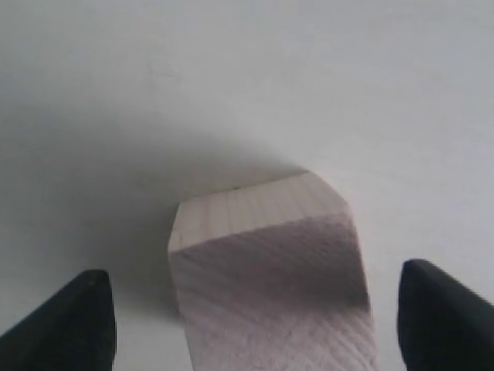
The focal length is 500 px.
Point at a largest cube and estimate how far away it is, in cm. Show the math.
Position in the image: (265, 256)
Endpoints: (183, 316), (364, 275)
Size in pixels = sqrt((364 - 183)**2 + (316 - 275)**2) = 186 px
Actual size ~ 4.5 cm
Depth = focal length * actual size / size in pixels = 500 * 4.5 / 186 = 12.1 cm
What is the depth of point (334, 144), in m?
0.172
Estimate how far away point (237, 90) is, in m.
0.167
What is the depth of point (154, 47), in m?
0.163
